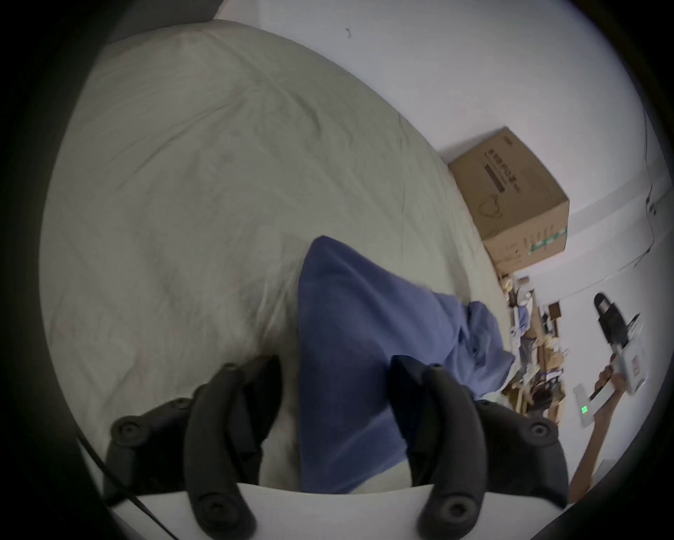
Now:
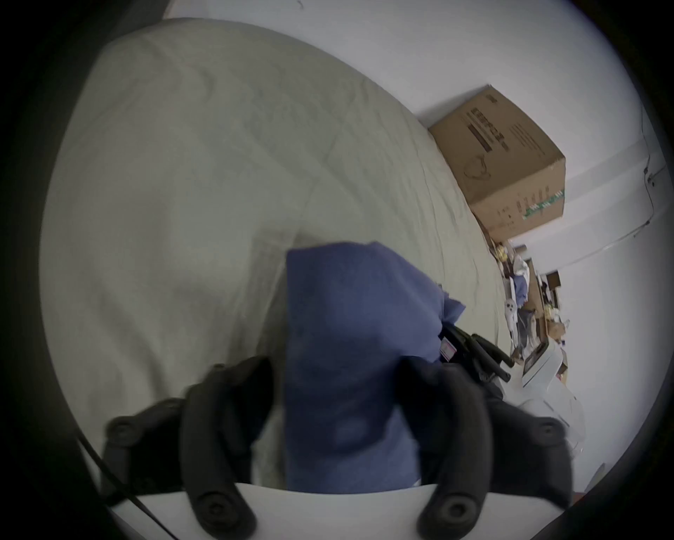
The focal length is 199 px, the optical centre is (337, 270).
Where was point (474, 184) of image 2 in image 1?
[487, 222]
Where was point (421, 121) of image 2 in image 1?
[442, 157]
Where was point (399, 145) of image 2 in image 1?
[436, 191]
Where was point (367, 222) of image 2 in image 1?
[430, 260]
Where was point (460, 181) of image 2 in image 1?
[475, 218]
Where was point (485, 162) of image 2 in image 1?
[498, 201]
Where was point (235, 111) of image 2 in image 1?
[347, 158]
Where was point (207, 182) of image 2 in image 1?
[354, 221]
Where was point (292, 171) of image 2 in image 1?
[393, 220]
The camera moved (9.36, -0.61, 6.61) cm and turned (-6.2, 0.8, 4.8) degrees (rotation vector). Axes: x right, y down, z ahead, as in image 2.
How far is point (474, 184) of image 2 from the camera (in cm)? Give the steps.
In image 1: (487, 222)
Lens distortion: too large to triangulate
Depth by eye ~ 64.2 cm
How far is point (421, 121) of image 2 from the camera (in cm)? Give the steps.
In image 1: (442, 157)
Lens distortion: too large to triangulate
Depth by eye ~ 83.6 cm
